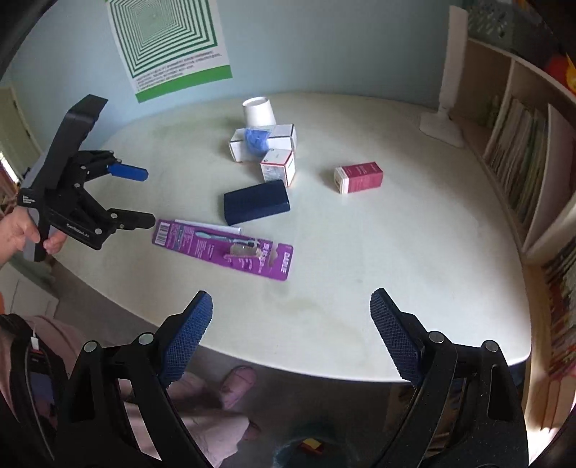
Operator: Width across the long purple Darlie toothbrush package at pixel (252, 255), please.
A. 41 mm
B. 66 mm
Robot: A. 41 mm
